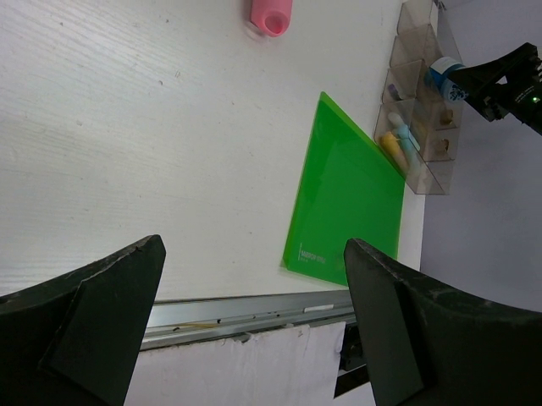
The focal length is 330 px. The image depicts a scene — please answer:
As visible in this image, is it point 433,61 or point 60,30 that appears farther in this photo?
point 433,61

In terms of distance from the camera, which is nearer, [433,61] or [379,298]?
[379,298]

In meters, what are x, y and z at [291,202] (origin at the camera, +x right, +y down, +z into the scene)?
(0.034, -0.005, 0.416)

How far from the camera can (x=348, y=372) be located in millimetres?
544

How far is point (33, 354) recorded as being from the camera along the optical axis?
6.9 cm

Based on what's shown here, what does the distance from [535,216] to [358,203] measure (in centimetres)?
42.6

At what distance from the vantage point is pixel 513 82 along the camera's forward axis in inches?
20.78

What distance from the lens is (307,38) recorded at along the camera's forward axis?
432mm

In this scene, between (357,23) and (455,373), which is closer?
(455,373)

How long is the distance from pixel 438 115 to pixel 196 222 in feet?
2.170

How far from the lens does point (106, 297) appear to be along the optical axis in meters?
0.099

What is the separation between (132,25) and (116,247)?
0.181m

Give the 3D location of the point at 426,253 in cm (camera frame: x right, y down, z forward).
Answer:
(39.4, 11.4, 80.5)

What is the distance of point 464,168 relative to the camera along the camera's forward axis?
771 mm

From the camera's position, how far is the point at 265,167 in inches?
15.03

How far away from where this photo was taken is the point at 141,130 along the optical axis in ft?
0.905

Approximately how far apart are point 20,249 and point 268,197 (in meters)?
0.241
